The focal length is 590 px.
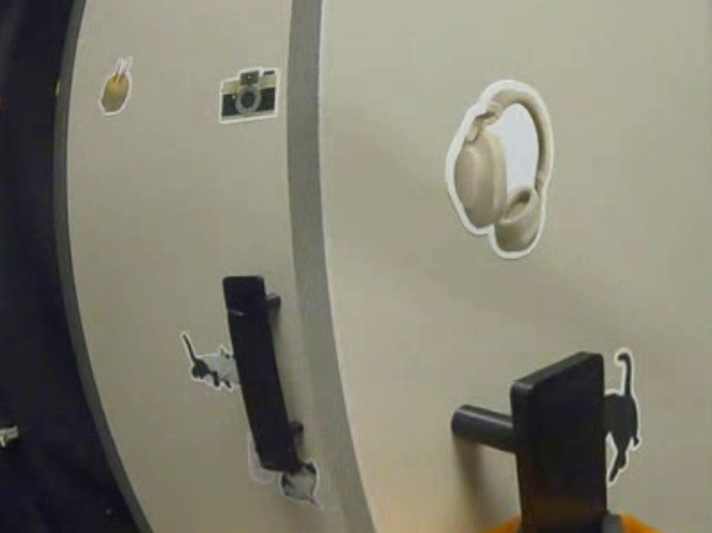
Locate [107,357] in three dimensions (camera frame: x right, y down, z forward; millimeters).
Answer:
(-183, 69, 378)

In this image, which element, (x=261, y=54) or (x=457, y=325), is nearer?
(x=457, y=325)

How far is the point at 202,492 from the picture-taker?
0.365 m

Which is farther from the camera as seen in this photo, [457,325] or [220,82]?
[220,82]

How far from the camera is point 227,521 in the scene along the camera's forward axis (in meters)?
0.356

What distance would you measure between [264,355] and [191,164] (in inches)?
5.03

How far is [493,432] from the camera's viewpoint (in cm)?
13.2

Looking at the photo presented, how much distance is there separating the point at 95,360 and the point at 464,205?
1.131ft

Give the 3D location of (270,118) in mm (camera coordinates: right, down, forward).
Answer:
(-50, -87, 296)

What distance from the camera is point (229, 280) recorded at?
0.299m

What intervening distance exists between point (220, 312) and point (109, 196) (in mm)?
121

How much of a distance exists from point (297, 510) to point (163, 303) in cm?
16.2

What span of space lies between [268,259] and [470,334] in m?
0.183

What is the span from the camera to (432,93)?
0.136m

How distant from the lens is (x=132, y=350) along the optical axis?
0.365 metres

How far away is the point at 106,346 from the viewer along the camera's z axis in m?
0.377

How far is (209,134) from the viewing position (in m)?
0.313

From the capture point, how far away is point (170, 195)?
0.331 metres

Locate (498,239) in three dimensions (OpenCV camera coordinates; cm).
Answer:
(3.6, -0.8, 14.3)

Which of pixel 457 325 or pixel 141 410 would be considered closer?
pixel 457 325

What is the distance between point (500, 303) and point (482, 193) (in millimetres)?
33
